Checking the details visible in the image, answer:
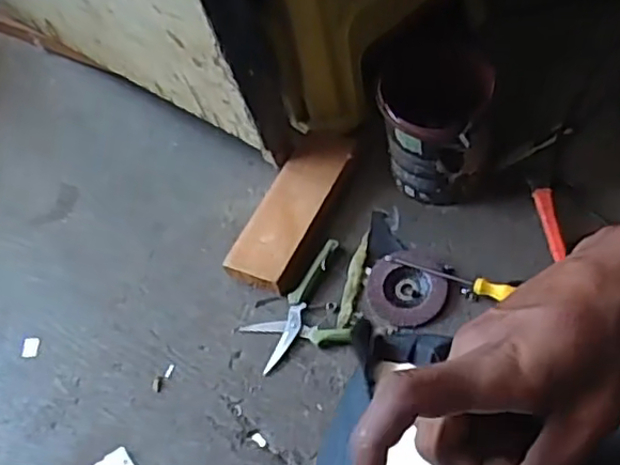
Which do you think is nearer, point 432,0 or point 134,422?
point 134,422

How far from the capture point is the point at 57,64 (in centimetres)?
110.1

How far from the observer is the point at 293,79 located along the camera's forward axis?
868 millimetres

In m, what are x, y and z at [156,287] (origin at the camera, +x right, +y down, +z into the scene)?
(-0.187, 0.072, 0.861)

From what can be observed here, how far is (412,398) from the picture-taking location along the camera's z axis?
9.83 inches

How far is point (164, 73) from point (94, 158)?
171 millimetres

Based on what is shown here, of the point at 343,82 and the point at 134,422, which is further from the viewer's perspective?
the point at 343,82

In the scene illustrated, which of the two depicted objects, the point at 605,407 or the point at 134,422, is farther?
the point at 134,422

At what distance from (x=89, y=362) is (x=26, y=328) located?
0.101 m

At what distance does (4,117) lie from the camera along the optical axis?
1046mm

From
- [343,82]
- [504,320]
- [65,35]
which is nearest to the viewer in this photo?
[504,320]

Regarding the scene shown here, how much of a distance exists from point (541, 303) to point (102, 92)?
2.960ft

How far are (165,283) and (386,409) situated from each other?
0.645 meters

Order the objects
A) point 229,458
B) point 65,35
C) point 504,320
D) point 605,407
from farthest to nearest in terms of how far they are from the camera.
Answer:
point 65,35 → point 229,458 → point 504,320 → point 605,407

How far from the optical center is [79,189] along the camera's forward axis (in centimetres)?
95.8

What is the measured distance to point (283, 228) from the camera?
81.8 cm

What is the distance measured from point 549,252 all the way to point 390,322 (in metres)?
0.220

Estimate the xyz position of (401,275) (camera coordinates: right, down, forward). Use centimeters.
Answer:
(11.4, 5.3, 78.5)

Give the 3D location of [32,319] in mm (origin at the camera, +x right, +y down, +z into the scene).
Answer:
(-334, 110, 861)

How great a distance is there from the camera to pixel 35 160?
99.2 cm

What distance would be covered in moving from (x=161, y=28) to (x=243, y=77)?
0.106m

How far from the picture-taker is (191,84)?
86.3 centimetres

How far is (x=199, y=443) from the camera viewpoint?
729mm
